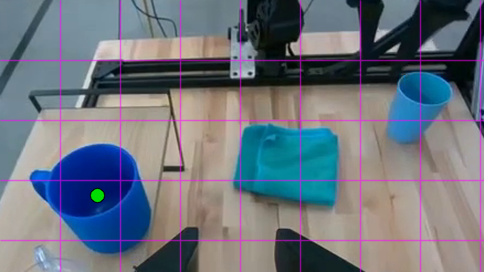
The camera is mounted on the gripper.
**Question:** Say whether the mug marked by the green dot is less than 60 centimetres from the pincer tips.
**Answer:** Yes.

